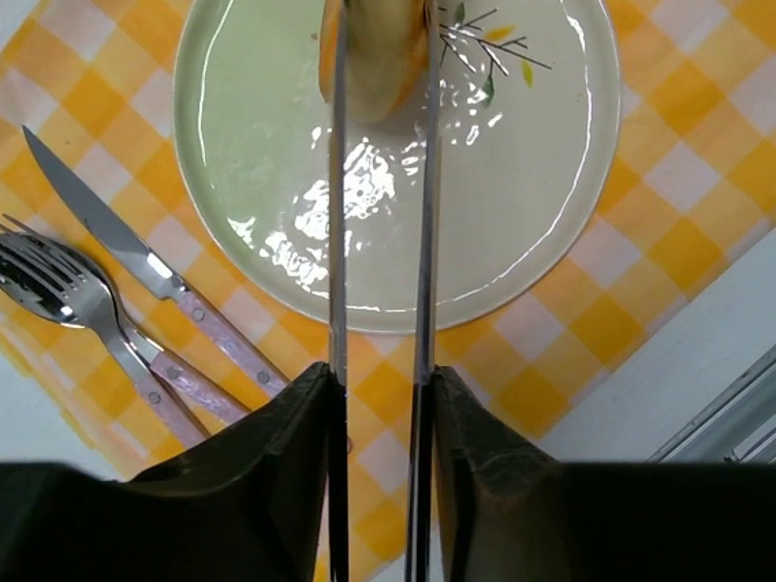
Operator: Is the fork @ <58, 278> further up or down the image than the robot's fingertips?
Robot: up
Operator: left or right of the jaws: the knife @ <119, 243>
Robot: left
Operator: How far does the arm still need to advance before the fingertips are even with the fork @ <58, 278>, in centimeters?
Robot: 10.1 centimeters
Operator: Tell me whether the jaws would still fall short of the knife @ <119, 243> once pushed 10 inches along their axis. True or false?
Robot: false
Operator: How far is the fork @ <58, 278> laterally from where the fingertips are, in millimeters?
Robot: 168 millimeters to the left
